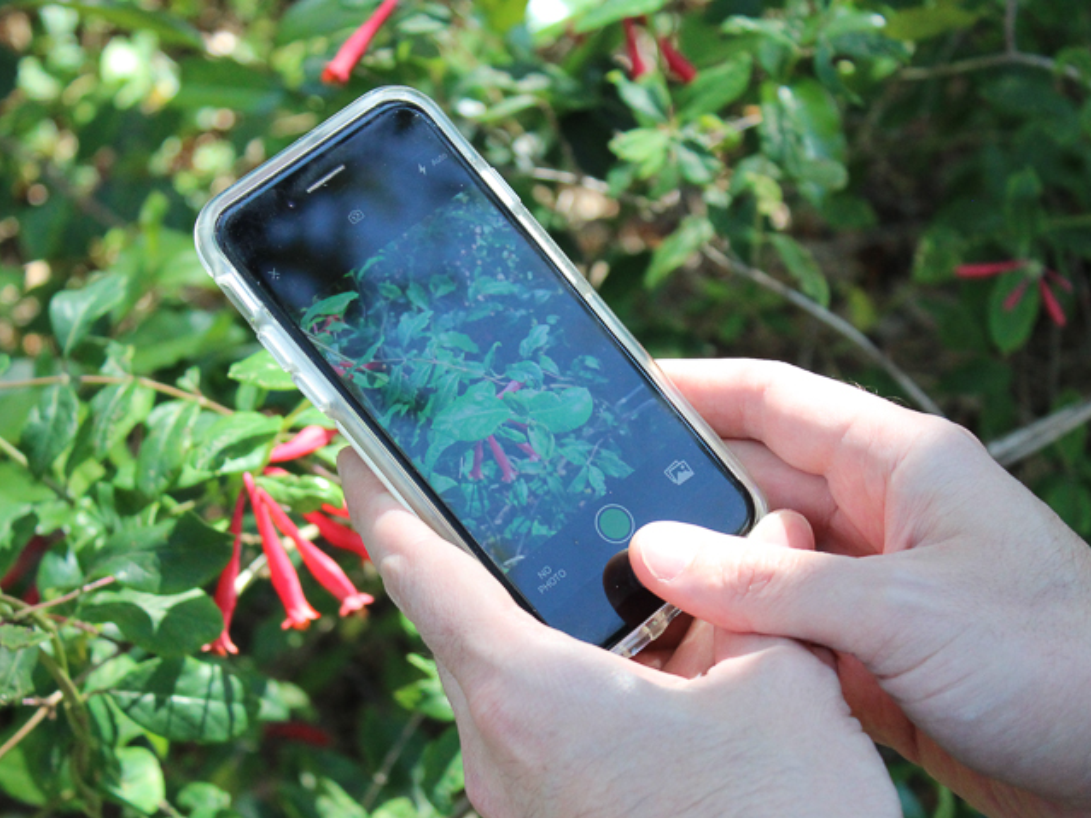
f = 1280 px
Which would the camera see as farther away: the bare twig seen at (830,323) or the clear phone case?
A. the bare twig
B. the clear phone case
A

What would you say the width of the bare twig seen at (830,323) is (centimetres)?
0.5 centimetres

need width of the clear phone case
A. 3.3 centimetres
B. 0.9 centimetres
C. 6.4 centimetres
D. 1.7 centimetres
C

Say the depth of the smartphone.
A. 29.5 centimetres
B. 6.3 centimetres
C. 13.7 centimetres
A

Would the smartphone go between two walls 10 centimetres apart?
A. No
B. Yes
B

Give an estimate of the overall length of the smartphone.
A. 26.6 centimetres
B. 13.8 centimetres
B

Next: overall length of the clear phone case.
A. 13.7 centimetres
B. 21.9 centimetres
A

